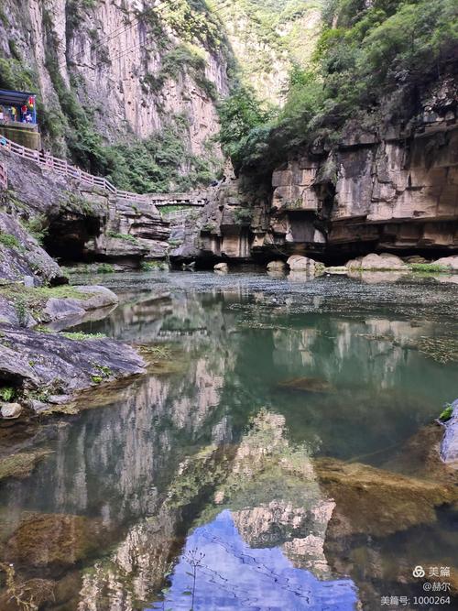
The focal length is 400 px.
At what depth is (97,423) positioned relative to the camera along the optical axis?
4.29 meters

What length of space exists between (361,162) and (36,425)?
2376 centimetres

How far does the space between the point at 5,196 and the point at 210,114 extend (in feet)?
185

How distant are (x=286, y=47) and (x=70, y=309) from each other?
289 ft

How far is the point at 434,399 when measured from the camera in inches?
196

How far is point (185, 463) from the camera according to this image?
3541 millimetres

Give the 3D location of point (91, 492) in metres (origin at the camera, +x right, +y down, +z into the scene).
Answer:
(-1.05, 1.43, 3.08)

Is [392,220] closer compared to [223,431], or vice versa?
[223,431]

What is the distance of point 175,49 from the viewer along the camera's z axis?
58.7 m

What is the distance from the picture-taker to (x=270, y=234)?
29.6m

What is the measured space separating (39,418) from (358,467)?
3.27 metres

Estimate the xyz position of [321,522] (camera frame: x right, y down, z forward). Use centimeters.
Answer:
(62, 147, 272)

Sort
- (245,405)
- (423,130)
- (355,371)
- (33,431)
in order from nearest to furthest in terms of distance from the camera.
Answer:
(33,431)
(245,405)
(355,371)
(423,130)

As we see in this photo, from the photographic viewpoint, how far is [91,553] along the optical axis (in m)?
2.36

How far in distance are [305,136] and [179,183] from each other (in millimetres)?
30076

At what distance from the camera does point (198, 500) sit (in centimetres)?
299

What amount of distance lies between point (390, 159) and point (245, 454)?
2308 centimetres

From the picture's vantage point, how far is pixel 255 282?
845 inches

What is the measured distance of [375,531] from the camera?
101 inches

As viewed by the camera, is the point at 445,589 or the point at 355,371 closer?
the point at 445,589

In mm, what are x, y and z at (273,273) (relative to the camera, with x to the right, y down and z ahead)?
(3185, -2299, 28938)

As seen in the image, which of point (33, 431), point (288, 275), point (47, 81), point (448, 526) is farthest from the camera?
point (47, 81)

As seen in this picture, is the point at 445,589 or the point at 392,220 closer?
the point at 445,589
